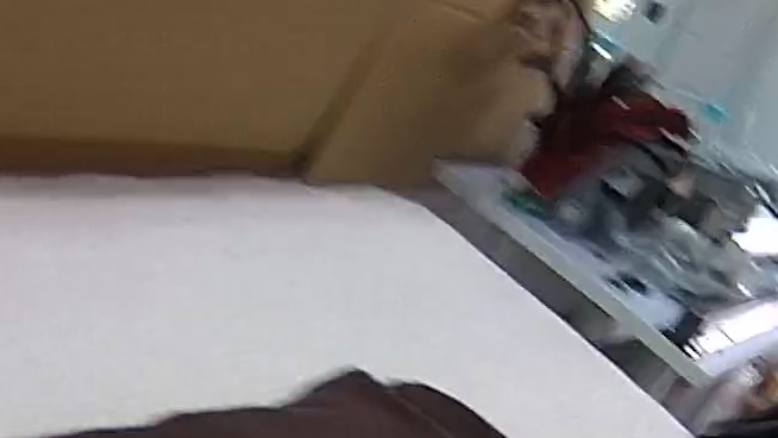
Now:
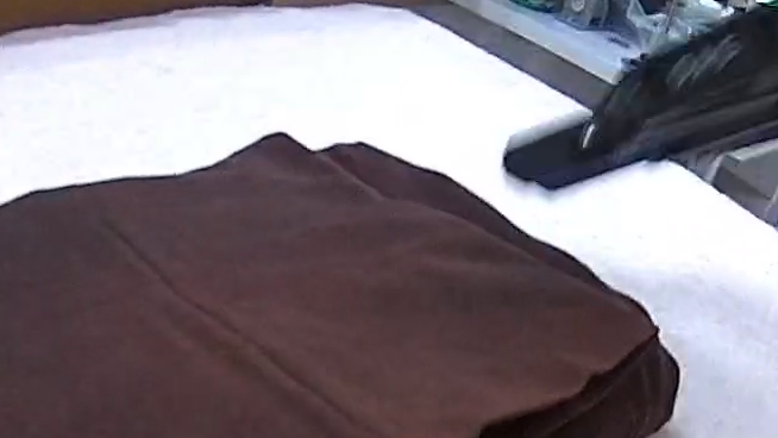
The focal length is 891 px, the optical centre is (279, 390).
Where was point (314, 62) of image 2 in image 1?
[351, 259]
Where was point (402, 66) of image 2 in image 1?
[423, 270]
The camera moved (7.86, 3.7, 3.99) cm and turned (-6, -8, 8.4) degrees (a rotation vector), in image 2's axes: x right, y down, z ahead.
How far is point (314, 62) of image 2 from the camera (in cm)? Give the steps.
Same point in image 1: (351, 259)
Lens distortion: too large to triangulate
Depth ≈ 46.0 cm
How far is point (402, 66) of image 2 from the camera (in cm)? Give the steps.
Same point in image 1: (423, 270)
Lens distortion: too large to triangulate
Depth ≈ 48.7 cm
